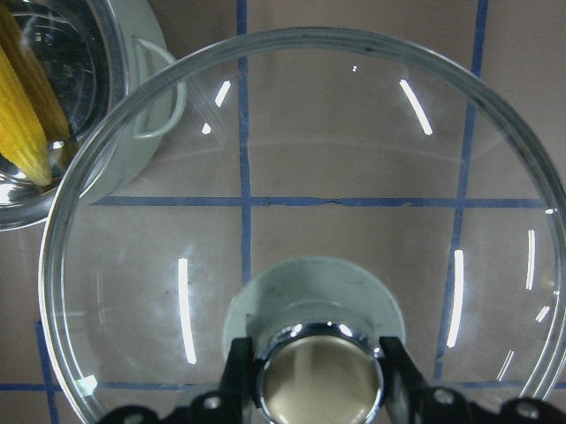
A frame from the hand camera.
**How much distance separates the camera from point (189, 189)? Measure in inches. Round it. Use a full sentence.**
Relative to the camera, point (189, 189) sits at a depth of 18 in.

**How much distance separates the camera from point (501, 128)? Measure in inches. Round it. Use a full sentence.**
Relative to the camera, point (501, 128) sits at a depth of 7 in.

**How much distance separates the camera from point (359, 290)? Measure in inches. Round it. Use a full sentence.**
Relative to the camera, point (359, 290) sits at a depth of 6 in.

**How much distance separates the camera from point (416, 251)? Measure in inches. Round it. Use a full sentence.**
Relative to the camera, point (416, 251) sits at a depth of 18 in.

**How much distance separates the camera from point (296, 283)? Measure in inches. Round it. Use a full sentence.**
Relative to the camera, point (296, 283) sits at a depth of 6 in.

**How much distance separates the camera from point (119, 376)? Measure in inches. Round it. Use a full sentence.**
Relative to the camera, point (119, 376) sits at a depth of 17 in.

